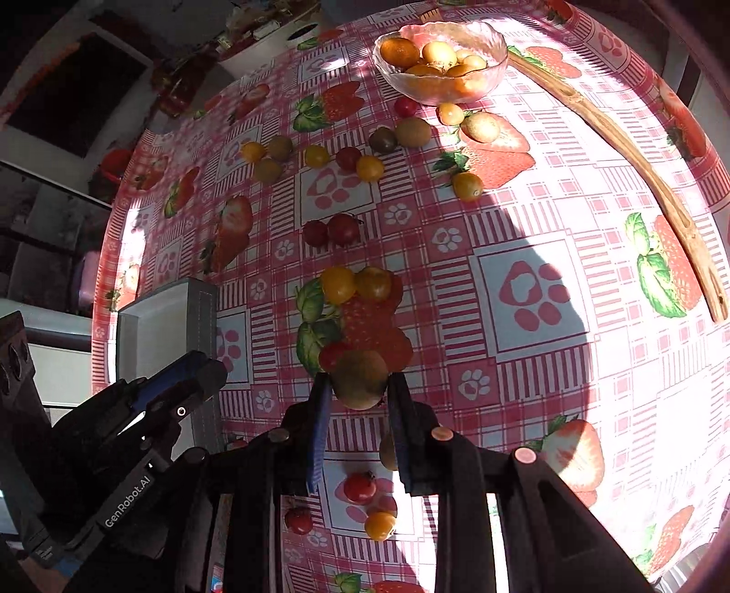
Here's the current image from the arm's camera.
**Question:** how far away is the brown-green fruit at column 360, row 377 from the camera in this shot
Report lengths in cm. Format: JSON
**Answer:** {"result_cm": 11.4}

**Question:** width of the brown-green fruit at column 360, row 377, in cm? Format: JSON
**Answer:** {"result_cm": 2.4}

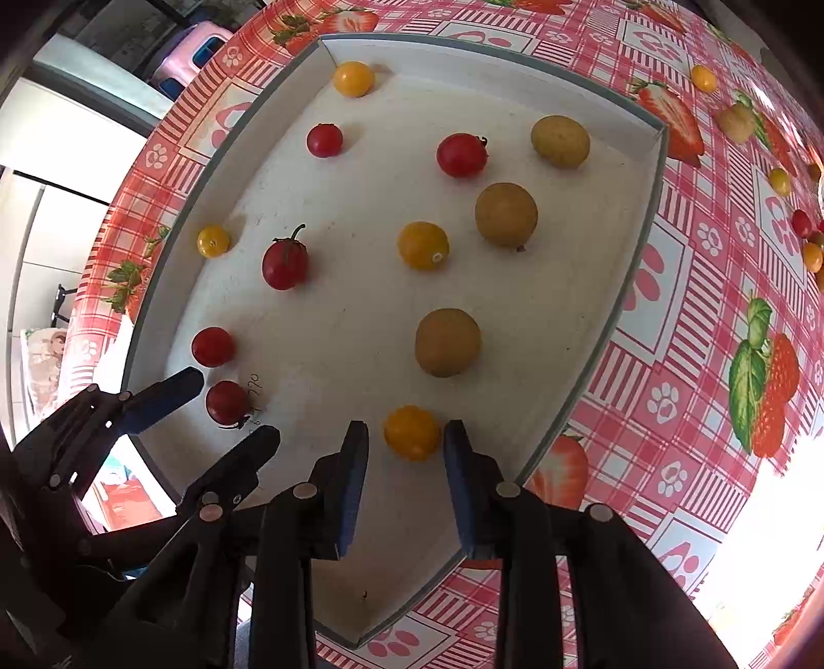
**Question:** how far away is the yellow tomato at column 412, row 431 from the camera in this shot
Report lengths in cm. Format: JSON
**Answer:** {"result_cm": 11.3}

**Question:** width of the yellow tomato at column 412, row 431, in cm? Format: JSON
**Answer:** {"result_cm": 2.2}

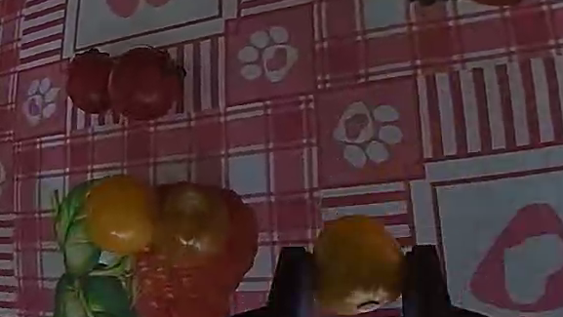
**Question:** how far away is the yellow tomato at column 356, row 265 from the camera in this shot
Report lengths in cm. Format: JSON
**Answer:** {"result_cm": 11.9}

